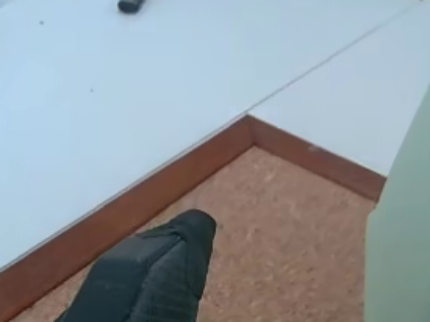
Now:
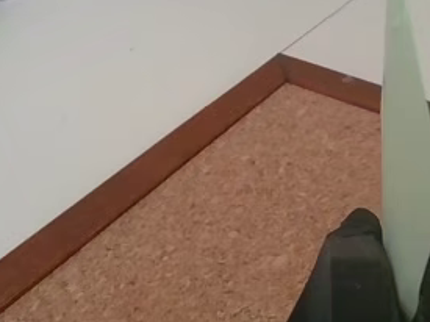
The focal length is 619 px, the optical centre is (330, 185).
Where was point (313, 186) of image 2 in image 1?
[281, 256]
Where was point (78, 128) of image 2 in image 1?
[34, 169]
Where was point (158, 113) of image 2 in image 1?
[120, 162]
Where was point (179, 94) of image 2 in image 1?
[142, 144]
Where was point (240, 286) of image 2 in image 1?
out of view
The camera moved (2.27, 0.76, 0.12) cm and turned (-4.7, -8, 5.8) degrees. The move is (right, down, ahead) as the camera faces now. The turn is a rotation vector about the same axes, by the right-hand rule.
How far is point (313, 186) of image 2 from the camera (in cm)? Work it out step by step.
In image 1: (281, 256)
Lens distortion: small
Without the rotation = (281, 256) rotated by (4.7, 8, -5.8) degrees = (372, 205)
Shift in x = 372 - 313 = 59 px
Pixels from centre = 372 - 330 = 42 px
Depth = (focal length * move right - pixels from centre * move ahead) / shift = (619 * 2.27 - 42 * 0.12) / 59 = (1405.13 - 5.04) / 59 = 1400.09 / 59 = 23.7 cm
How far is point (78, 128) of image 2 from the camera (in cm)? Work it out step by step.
In image 1: (34, 169)
Lens distortion: small
Without the rotation = (34, 169) rotated by (4.7, 8, -5.8) degrees = (131, 145)
Shift in x = 131 - 78 = 53 px
Pixels from centre = 131 - 330 = -199 px
Depth = (focal length * move right - pixels from centre * move ahead) / shift = (619 * 2.27 - (-199) * 0.12) / 53 = (1405.13 - (-23.88)) / 53 = 1429.01 / 53 = 27.0 cm
